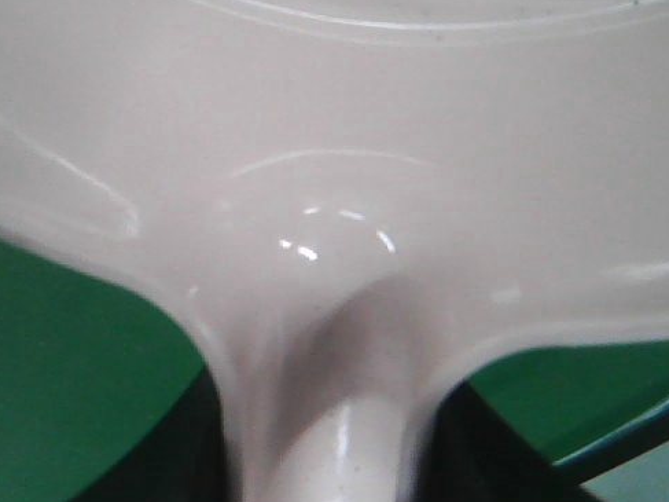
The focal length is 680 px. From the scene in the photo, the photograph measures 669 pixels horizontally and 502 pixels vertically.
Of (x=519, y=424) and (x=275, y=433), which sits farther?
(x=519, y=424)

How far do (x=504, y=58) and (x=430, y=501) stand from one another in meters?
0.077

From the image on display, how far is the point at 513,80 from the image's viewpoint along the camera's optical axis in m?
0.118

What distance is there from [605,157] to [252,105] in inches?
2.46

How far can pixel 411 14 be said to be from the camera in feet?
0.386

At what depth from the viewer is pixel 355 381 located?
10.3 cm

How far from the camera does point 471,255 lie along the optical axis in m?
0.114

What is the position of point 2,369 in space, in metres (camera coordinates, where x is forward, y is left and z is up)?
(0.249, 0.121, -0.043)

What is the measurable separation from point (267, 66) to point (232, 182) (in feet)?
0.076

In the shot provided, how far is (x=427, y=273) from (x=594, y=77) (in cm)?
4.4

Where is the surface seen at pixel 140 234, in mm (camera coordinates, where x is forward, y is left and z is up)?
(128, 37, 3)

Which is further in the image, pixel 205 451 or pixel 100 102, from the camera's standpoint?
pixel 100 102

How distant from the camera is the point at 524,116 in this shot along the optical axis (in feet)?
0.389

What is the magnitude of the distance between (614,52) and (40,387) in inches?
8.84

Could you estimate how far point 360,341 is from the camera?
0.119 m

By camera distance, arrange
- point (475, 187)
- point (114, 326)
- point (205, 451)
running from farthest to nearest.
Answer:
point (114, 326), point (475, 187), point (205, 451)

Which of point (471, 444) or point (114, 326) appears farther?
point (114, 326)

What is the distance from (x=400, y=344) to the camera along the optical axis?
104 millimetres

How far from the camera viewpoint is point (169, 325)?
0.674 ft

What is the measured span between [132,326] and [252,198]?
0.350 ft

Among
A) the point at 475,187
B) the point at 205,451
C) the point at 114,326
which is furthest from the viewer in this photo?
the point at 114,326

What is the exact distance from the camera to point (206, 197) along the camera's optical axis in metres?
0.117

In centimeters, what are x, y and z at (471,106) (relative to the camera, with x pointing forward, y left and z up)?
(11.9, -2.4, 2.6)
